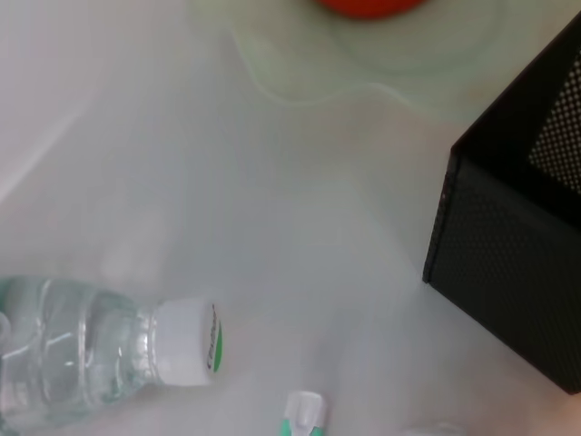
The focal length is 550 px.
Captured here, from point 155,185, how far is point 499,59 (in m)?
0.179

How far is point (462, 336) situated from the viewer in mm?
221

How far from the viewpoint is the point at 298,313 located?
9.20 inches

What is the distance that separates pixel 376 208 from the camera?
249mm

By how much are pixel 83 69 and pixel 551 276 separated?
26.1 cm

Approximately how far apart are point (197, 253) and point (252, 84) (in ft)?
0.312

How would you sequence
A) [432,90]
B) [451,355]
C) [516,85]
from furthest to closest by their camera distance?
[432,90], [451,355], [516,85]

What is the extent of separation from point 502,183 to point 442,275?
82 millimetres

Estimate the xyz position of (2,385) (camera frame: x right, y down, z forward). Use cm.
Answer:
(-12.6, 7.1, 23.7)

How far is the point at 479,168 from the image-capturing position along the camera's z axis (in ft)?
0.448

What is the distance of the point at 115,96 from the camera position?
11.57 inches

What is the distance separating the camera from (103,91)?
11.68 inches

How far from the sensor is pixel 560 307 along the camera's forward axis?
0.527 ft

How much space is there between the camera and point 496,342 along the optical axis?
219 millimetres

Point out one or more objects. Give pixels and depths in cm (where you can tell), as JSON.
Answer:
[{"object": "bottle cap", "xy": [186, 341]}, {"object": "pen holder", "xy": [517, 272], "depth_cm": 16.3}]

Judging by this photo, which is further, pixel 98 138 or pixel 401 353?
pixel 98 138

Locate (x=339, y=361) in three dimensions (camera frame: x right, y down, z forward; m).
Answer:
(0.017, 0.058, 0.224)

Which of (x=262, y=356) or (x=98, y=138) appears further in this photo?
(x=98, y=138)
